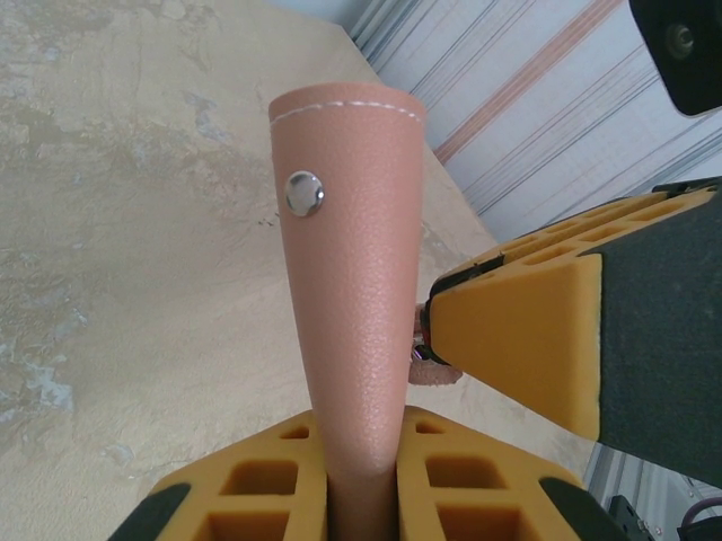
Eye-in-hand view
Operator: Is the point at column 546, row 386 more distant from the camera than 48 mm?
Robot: yes
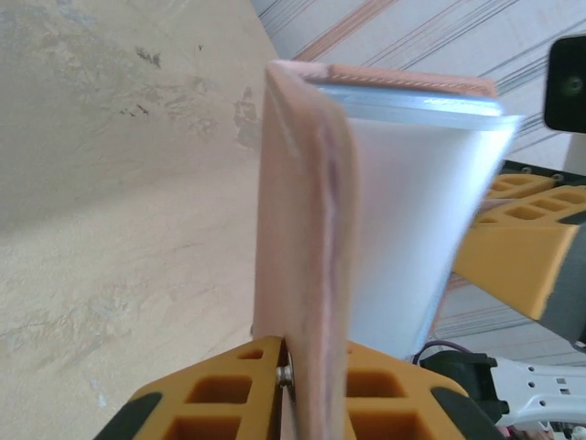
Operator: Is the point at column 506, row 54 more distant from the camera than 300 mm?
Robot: yes
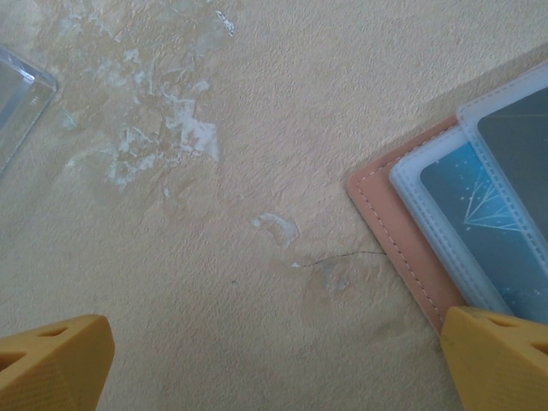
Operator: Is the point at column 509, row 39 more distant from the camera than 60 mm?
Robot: yes
